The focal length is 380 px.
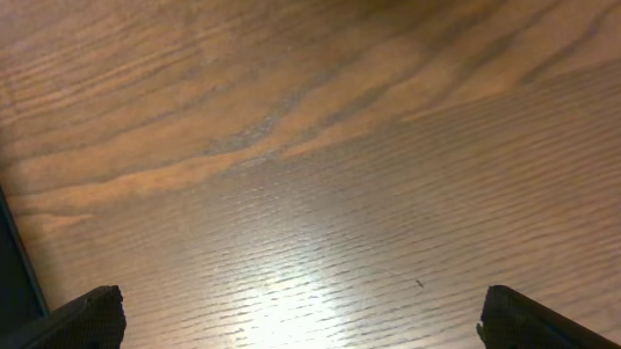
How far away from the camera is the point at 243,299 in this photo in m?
0.248

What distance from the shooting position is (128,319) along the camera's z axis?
0.261 metres

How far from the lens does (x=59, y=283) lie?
264 mm

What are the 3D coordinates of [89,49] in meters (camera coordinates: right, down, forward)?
(-0.144, -0.082, 0.240)

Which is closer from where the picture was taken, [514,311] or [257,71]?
[514,311]

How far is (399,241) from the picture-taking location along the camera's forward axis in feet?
0.759

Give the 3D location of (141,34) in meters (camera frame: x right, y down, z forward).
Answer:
(-0.107, -0.089, 0.235)

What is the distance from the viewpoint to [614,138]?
210 mm

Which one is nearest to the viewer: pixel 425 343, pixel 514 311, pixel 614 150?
pixel 514 311

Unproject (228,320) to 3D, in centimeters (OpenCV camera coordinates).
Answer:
(-5.6, 9.9, 25.2)

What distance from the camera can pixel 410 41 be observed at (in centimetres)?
21.7

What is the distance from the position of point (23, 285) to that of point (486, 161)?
317mm

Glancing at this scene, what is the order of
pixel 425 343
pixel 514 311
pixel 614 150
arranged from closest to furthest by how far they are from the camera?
pixel 514 311 < pixel 614 150 < pixel 425 343

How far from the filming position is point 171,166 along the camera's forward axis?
0.243 meters

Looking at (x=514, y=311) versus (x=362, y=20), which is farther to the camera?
(x=362, y=20)

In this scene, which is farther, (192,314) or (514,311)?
(192,314)

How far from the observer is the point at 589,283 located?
0.221 metres

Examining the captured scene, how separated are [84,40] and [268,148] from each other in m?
0.141

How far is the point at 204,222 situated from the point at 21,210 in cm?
13.9

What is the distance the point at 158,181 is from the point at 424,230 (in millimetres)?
172

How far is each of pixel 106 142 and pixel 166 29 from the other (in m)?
0.084

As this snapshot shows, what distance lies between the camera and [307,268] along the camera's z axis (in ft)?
0.789

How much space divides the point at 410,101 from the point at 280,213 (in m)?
0.104
